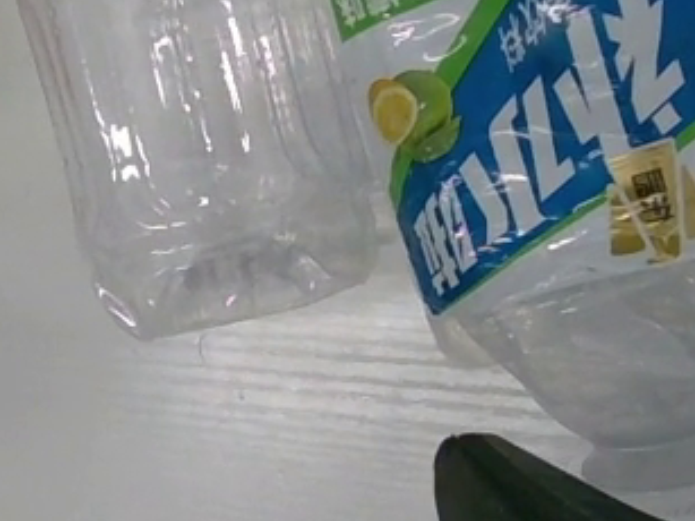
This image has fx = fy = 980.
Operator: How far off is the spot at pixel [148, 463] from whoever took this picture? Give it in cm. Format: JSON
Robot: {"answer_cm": 27.1}
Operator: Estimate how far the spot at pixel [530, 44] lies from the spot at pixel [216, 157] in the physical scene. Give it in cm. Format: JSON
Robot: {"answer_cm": 6.6}
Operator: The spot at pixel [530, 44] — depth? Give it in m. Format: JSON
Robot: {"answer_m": 0.159}
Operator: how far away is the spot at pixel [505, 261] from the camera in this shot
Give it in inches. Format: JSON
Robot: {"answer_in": 6.5}
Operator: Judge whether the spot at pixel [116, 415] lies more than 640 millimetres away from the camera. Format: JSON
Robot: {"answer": false}
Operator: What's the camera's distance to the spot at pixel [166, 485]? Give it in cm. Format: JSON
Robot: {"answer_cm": 27.1}
